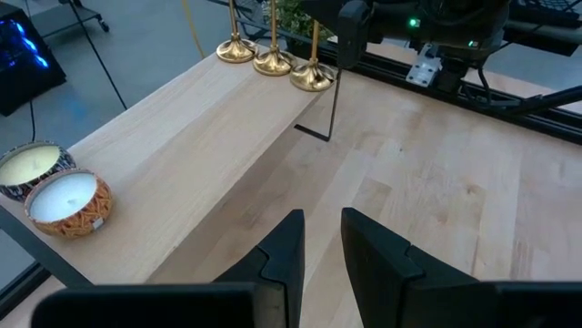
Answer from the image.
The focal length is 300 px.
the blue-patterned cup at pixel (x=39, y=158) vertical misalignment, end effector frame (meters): down by 0.033
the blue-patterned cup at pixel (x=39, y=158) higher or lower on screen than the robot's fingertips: higher
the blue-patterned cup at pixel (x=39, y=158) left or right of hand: left
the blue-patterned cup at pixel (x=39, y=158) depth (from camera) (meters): 0.281
